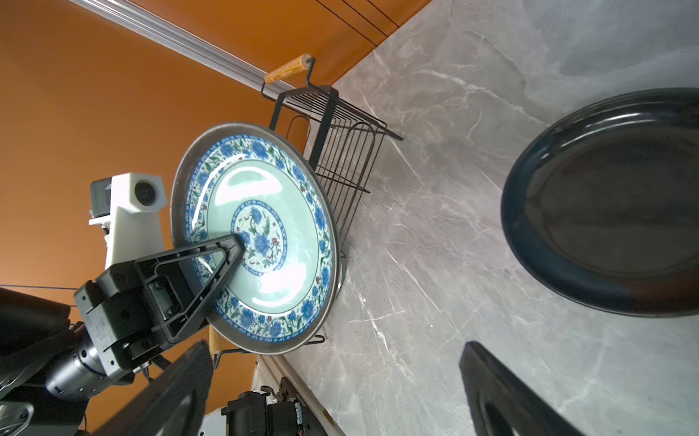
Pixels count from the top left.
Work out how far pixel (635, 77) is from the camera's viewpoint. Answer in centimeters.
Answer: Estimated at 22.5 centimeters.
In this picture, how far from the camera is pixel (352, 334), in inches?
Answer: Maybe 17.9 inches.
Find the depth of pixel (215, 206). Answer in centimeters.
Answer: 19.5 centimeters.
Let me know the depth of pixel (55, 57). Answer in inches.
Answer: Looks like 21.0 inches.
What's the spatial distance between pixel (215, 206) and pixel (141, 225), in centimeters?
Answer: Estimated: 8.2 centimeters.
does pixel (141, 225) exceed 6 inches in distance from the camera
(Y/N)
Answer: Y
